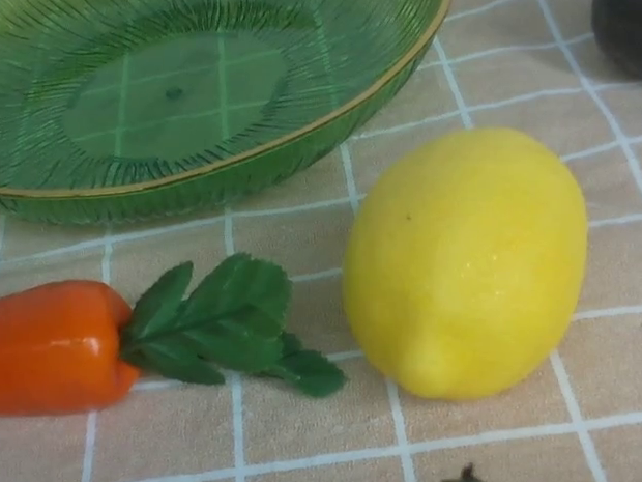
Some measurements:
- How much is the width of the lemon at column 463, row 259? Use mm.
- around 64 millimetres
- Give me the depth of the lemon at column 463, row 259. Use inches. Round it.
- around 9 inches
